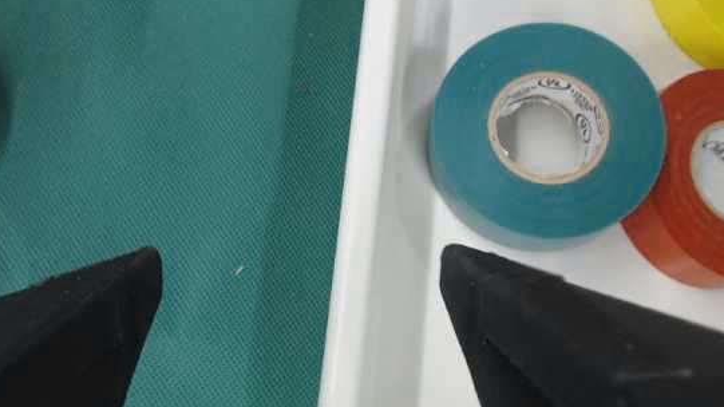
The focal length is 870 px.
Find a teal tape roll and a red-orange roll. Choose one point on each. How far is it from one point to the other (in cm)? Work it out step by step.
Teal tape roll: pixel (566, 68), depth ≈ 27.4 cm
Red-orange roll: pixel (683, 226), depth ≈ 27.7 cm
Gap across the image ≈ 6.3 cm
Depth gap = 27.7 − 27.4 = 0.3 cm
Distance = √(gap across the image² + depth gap²) = √(6.3² + 0.3²) = 6.3 cm
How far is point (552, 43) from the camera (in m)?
0.276
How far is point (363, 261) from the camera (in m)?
0.228
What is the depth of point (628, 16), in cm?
31.4
